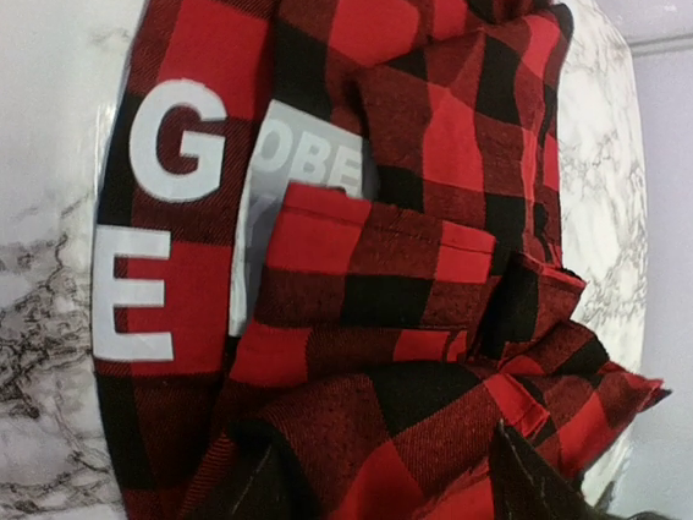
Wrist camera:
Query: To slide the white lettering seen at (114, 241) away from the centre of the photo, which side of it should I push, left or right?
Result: Right.
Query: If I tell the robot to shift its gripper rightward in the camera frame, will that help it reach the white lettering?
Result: No.
